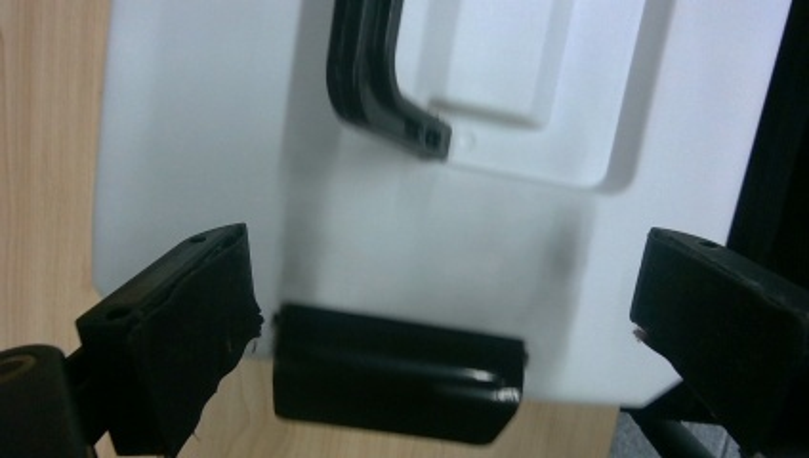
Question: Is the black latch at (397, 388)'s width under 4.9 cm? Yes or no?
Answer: Yes.

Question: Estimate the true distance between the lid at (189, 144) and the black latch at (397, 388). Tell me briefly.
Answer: It comes to 9.5 cm.

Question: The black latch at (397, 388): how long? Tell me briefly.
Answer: I'd put the black latch at (397, 388) at 7.1 cm.

